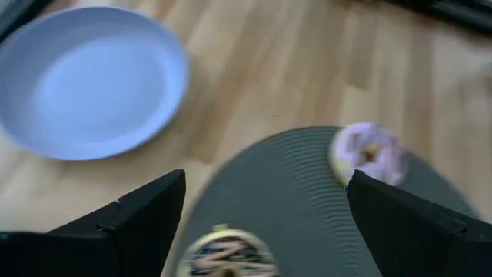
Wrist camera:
the big dark grey disc at (274, 195) distance (gripper tips) = 17 centimeters
L/R of the pink sprinkled donut at (366, 150) w.r.t. gripper = right
the pink sprinkled donut at (366, 150) distance to camera = 28 centimeters
